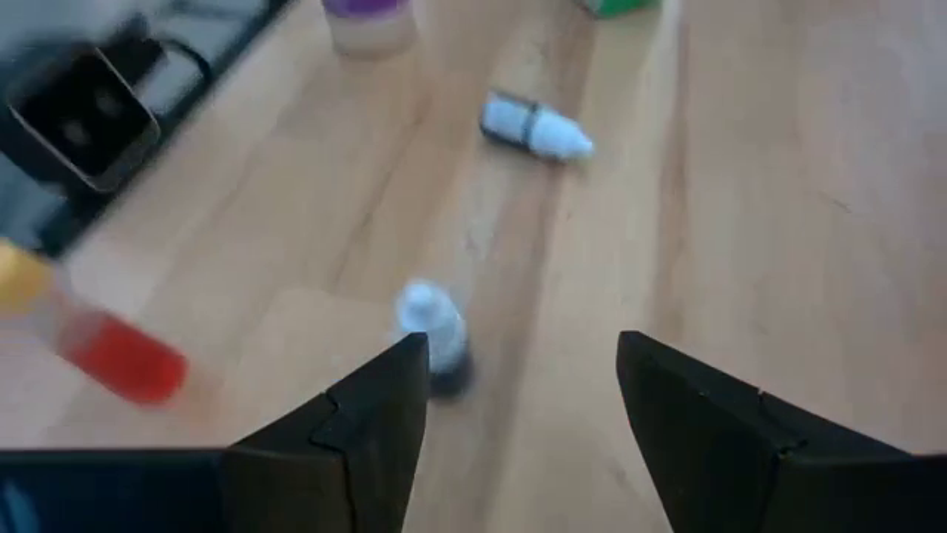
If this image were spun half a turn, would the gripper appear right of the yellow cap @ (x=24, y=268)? No.
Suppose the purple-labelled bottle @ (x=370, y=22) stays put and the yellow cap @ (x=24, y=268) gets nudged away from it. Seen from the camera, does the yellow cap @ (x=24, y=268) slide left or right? Left.
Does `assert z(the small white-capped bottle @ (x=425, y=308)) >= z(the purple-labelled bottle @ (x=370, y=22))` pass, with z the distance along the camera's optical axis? No.
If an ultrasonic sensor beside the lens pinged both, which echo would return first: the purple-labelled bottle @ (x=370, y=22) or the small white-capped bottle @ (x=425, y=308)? The small white-capped bottle.
